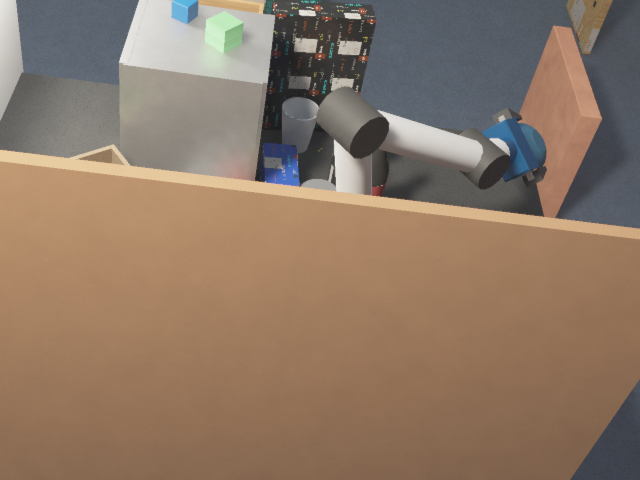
Which sits closer to the camera, the block at (184, 10) or the box at (316, 52), in this frame?
block
Determine the additional camera distance of point (374, 91) over point (558, 125). Answer in m. A rough figure will do. Digits only.
0.6
What depth does the camera see the cube at (224, 32) at? Answer in m. A rough figure will do. Digits only.
1.4
Distance of the cup at (298, 122) from the lens? Answer in m. A rough figure will do. Digits only.
1.7
What depth does the camera see point (122, 122) at? Answer in m. A rough figure will do. Digits only.
1.5
From where this photo was taken, how far away is point (389, 122)? Answer in m. A rough figure will do. Digits only.
1.3
Point (226, 169): more than 2.2 m from the lens or not? (yes/no)
no
Which sits closer to the camera, point (381, 167) or point (403, 29), in this frame?
point (381, 167)
